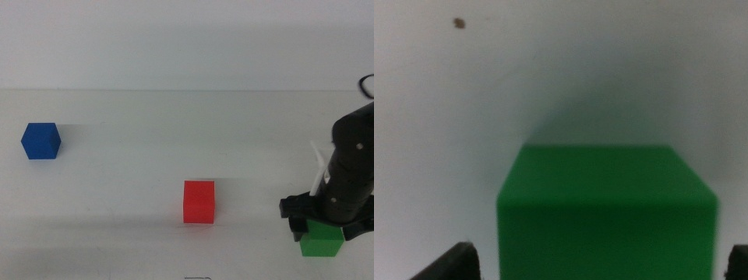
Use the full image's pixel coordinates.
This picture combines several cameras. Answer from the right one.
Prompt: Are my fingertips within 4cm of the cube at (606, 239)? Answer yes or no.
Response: Yes.

